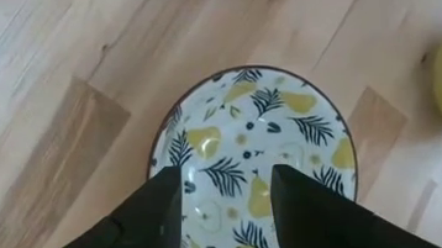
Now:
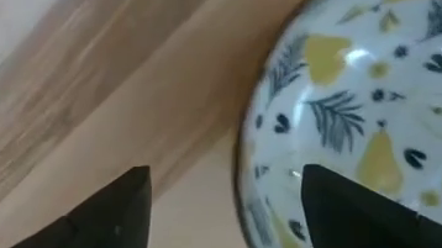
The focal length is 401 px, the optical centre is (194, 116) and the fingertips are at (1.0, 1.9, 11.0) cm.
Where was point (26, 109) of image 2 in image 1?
[27, 215]
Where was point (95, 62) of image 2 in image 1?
[65, 178]
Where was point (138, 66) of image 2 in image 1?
[91, 174]
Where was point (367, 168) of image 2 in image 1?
[255, 203]
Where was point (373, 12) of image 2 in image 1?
[222, 109]
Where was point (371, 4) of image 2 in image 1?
[217, 105]
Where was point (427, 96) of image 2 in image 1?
[276, 148]
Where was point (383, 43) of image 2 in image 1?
[237, 124]
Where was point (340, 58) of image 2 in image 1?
[214, 139]
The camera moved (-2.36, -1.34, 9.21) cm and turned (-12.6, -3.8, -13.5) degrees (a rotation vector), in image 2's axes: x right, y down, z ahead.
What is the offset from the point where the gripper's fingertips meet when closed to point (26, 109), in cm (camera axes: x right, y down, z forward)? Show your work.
Same point in image 1: (27, 215)
Lens distortion: small
With the camera's turn undone = (27, 215) rotated by (12.6, 3.8, 13.5) degrees = (53, 88)
Shift in x = 53 − 26 = 27 px
Pixels from centre = 53 − 194 = -141 px
Depth = (focal length × move right − pixels from centre × move ahead) / shift = (401 × (-2.36) − (-141) × 9.21) / 27 = (-946.36 − (-1298.61)) / 27 = 352.25 / 27 = 13.0 cm
Right of the camera = (x − centre x) × depth / focal length = (26 − 194) × 13.0 / 401 = -5.4 cm
Down from the camera = (y − centre y) × depth / focal length = (109 − 116) × 13.0 / 401 = -0.2 cm
From the fingertips = (right, down, depth) − fingertips = (-5.4, -0.2, 13.0) − (1.0, 1.9, 11.0) = (-6.4, -2.1, 2.0) cm
Between the fingers? no
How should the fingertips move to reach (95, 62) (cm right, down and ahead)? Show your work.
Same point in image 1: (65, 178)
Lens distortion: small
With the camera's turn undone = (65, 178) rotated by (12.6, 3.8, 13.5) degrees = (93, 62)
Shift in x = 93 − 95 = -2 px, too small to triangulate
Depth by eye ≈ 14.2 cm
Right of the camera = (x − centre x) × depth / focal length = (95 − 194) × 14.2 / 401 = -3.5 cm
Down from the camera = (y − centre y) × depth / focal length = (62 − 116) × 14.2 / 401 = -1.9 cm
From the fingertips = (right, down, depth) − fingertips = (-3.5, -1.9, 14.2) − (1.0, 1.9, 11.0) = (-4.5, -3.8, 3.2) cm
Between the fingers? no
